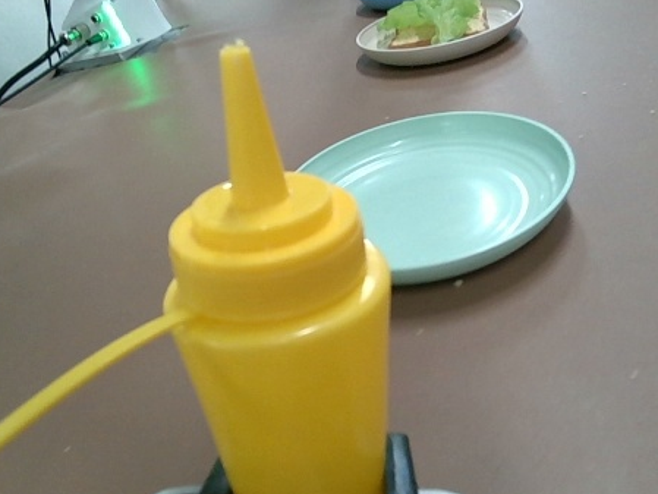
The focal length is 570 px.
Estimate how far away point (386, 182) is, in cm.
42.1
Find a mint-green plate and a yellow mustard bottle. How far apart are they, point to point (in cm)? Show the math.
Mint-green plate: at (455, 188), depth ≈ 39.4 cm
Yellow mustard bottle: at (279, 276), depth ≈ 9.2 cm
Gap in the image plane ≈ 9.5 cm
Depth gap = 39.4 − 9.2 = 30.2 cm
Distance = √(gap in the image plane² + depth gap²) = √(9.5² + 30.2²) = 31.7 cm
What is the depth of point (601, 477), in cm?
21.2
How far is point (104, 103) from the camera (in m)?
0.817
